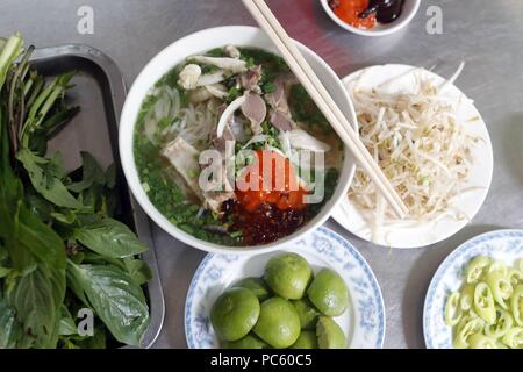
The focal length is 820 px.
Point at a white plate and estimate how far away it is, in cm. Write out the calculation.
Location: (317, 256)
Edge pixels: (190, 291), (378, 286)
Size in pixels = sqrt((378 - 190)^2 + (291 - 286)^2) = 188 px
True size: about 16.3 cm
Distance = focal length * true size / size in pixels = 820 * 16.3 / 188 = 71.1 cm
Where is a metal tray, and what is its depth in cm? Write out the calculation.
Location: (101, 141)
Edge pixels: (69, 45), (159, 331)
Size in pixels = sqrt((159 - 69)^2 + (331 - 45)^2) = 300 px
True size: about 27.6 cm
Distance = focal length * true size / size in pixels = 820 * 27.6 / 300 = 75.4 cm
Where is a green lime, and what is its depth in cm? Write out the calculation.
Location: (235, 314)
Edge pixels: (220, 337), (249, 291)
Size in pixels = sqrt((249 - 220)^2 + (337 - 291)^2) = 54 px
True size: about 4.5 cm
Distance = focal length * true size / size in pixels = 820 * 4.5 / 54 = 68.3 cm
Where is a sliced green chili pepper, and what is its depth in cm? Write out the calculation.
Location: (499, 287)
Edge pixels: (493, 271), (506, 307)
Size in pixels = sqrt((506 - 493)^2 + (307 - 271)^2) = 38 px
True size: about 3.4 cm
Distance = focal length * true size / size in pixels = 820 * 3.4 / 38 = 73.4 cm
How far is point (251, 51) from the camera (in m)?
0.707
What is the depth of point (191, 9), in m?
0.813
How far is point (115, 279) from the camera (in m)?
0.639
